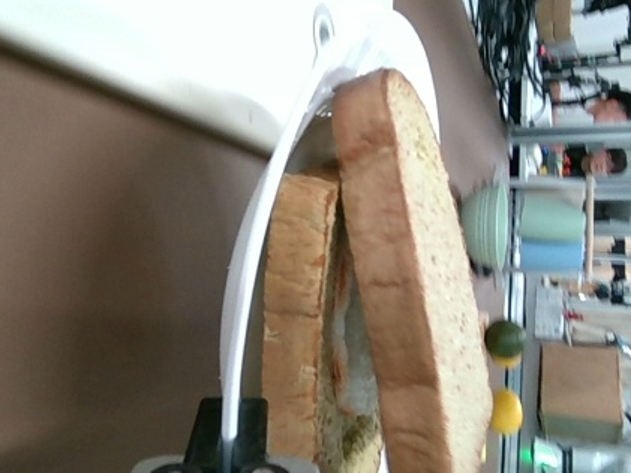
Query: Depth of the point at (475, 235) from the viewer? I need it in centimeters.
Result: 81.0 cm from the camera.
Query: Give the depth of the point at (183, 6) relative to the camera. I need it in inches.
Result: Roughly 9.1 in from the viewpoint.
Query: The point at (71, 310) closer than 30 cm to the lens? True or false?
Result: True.
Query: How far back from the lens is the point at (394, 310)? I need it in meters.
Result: Its depth is about 0.166 m.
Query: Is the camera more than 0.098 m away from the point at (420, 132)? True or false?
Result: True.
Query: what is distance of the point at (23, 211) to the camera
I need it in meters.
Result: I'd estimate 0.169 m.
